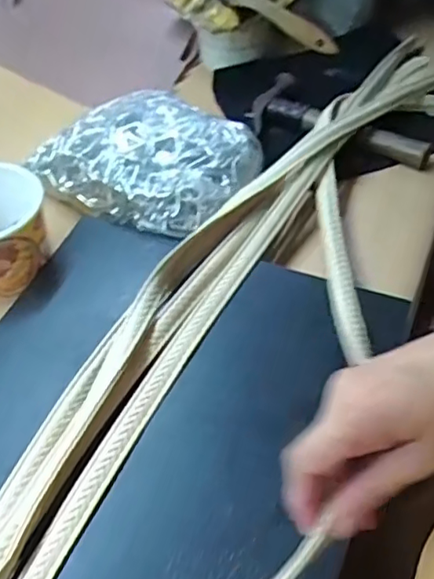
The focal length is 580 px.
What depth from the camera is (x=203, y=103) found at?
2.320 feet

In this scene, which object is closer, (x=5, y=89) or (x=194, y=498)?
(x=194, y=498)

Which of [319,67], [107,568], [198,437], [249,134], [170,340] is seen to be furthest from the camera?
[319,67]

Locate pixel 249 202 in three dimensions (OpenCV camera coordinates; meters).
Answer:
(0.028, -0.074, 0.508)

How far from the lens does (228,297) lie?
459 millimetres

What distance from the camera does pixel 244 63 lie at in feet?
2.311

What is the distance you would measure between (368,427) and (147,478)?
157mm

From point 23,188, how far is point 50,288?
3.51 inches

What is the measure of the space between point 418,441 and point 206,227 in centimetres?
27.2

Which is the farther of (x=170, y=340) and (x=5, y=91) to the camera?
(x=5, y=91)

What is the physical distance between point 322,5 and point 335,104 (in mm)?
213

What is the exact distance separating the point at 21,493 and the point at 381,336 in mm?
289

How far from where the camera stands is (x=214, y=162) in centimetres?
53.1

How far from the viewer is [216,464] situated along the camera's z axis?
371 millimetres

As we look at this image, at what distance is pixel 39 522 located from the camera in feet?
1.132

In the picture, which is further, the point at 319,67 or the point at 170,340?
the point at 319,67

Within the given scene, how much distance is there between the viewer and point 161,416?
0.395m

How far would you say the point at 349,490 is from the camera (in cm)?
29.0

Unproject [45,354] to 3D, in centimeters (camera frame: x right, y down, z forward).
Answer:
(-13.4, 5.2, 45.4)

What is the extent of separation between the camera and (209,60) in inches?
29.15

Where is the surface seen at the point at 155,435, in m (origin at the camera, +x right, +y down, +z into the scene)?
(-0.042, 0.099, 0.383)

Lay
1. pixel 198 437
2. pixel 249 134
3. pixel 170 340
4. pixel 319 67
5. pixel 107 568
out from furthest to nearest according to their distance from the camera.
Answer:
pixel 319 67, pixel 249 134, pixel 170 340, pixel 198 437, pixel 107 568

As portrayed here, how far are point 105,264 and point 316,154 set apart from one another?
0.709 ft
